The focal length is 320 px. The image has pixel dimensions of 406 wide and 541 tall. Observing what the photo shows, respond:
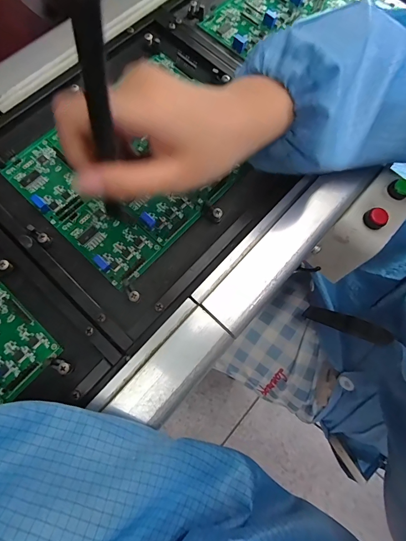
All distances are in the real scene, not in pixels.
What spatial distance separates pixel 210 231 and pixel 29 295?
0.156 m

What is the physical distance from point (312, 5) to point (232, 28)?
105mm

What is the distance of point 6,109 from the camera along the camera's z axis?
27.5cm

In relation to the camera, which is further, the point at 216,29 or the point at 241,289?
the point at 241,289

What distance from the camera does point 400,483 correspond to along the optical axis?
10.85 inches

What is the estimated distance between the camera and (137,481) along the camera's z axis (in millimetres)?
186

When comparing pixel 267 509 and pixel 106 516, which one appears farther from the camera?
pixel 267 509

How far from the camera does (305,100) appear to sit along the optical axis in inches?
7.58

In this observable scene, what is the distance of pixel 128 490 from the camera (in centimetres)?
18.2

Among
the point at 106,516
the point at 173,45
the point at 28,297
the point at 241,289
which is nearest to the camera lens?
the point at 106,516

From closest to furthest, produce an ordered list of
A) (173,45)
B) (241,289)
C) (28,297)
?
1. (28,297)
2. (173,45)
3. (241,289)

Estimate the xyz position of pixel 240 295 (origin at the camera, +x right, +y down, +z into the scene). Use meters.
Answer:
(0.051, 0.032, 0.449)

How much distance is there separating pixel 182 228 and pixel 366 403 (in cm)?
35.0

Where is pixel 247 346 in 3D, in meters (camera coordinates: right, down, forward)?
(0.064, 0.113, 0.497)

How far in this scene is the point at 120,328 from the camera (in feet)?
0.790

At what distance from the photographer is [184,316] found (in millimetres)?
252

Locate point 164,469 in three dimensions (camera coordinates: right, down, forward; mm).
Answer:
(-24, 117, 198)

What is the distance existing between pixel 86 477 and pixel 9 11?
55.5 cm

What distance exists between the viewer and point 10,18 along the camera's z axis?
401 mm

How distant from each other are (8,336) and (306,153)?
252 millimetres

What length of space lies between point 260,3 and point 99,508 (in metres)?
0.479

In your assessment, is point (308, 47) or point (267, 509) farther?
point (267, 509)

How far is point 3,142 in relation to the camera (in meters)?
0.267
